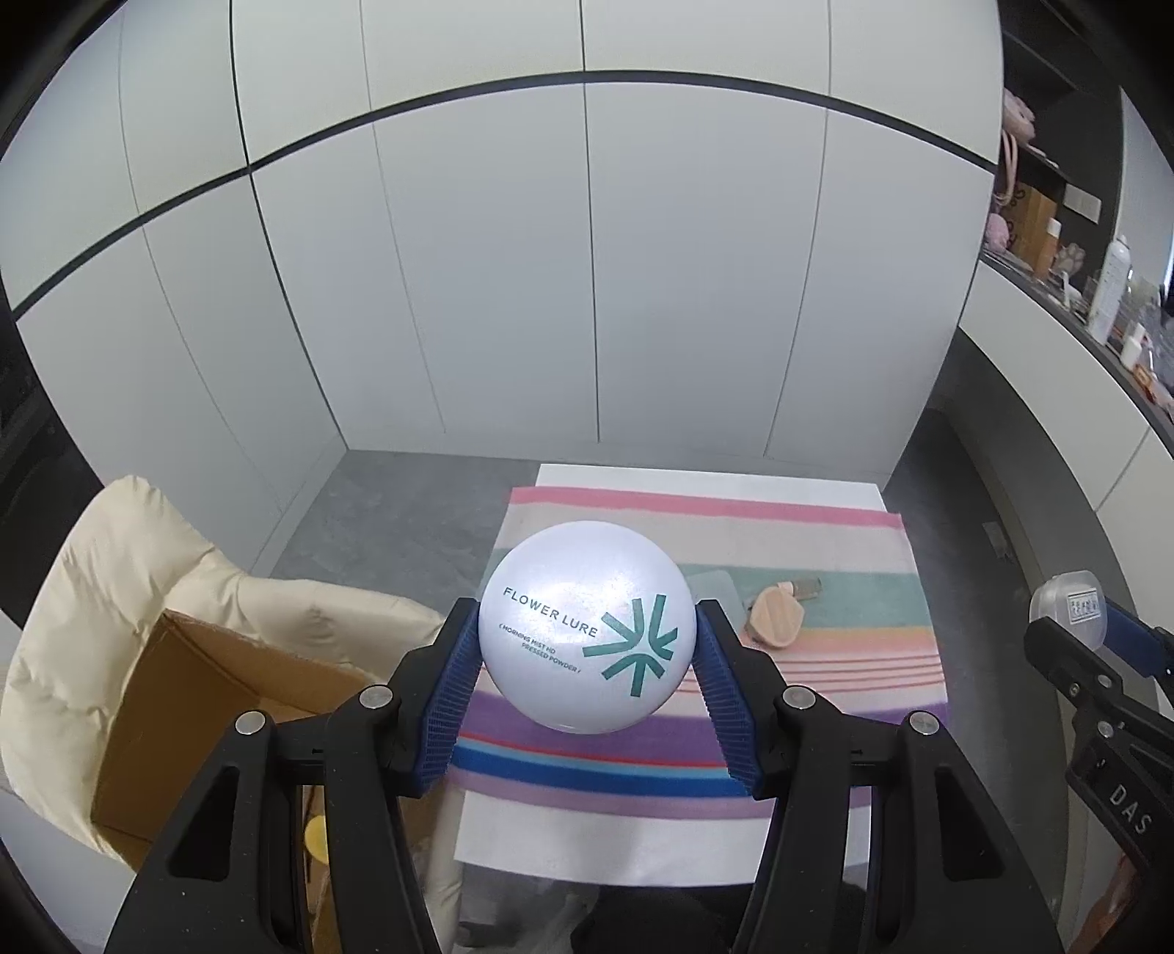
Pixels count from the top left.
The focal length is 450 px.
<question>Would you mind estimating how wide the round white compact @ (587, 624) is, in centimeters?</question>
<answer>5.8 cm</answer>
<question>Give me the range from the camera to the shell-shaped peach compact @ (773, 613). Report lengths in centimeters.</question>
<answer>46.0 cm</answer>
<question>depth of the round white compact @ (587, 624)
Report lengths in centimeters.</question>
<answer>10.7 cm</answer>
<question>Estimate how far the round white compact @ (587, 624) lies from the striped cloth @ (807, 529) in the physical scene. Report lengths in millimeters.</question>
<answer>563 mm</answer>
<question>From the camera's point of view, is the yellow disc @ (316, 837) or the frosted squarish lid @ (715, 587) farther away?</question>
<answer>the frosted squarish lid</answer>
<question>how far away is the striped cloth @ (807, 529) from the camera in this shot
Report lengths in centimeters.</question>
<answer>57.5 cm</answer>
